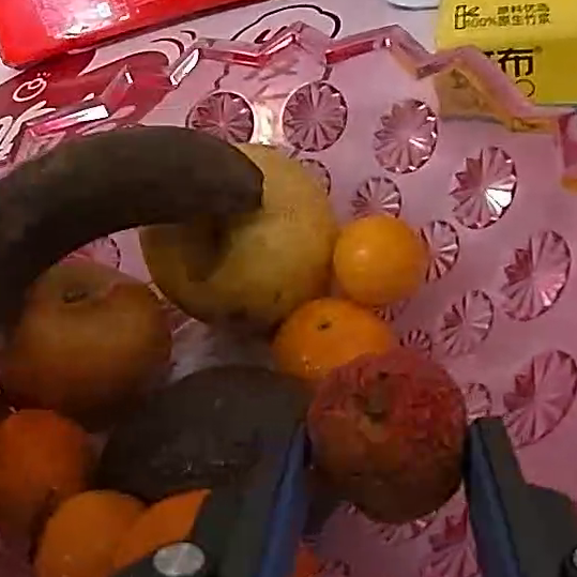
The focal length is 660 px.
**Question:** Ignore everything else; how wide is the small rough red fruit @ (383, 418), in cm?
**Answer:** The estimated width of the small rough red fruit @ (383, 418) is 2.8cm.

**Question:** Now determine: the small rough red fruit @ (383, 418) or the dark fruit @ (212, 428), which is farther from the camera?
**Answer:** Of the small rough red fruit @ (383, 418) and the dark fruit @ (212, 428), the camera is farther from the dark fruit.

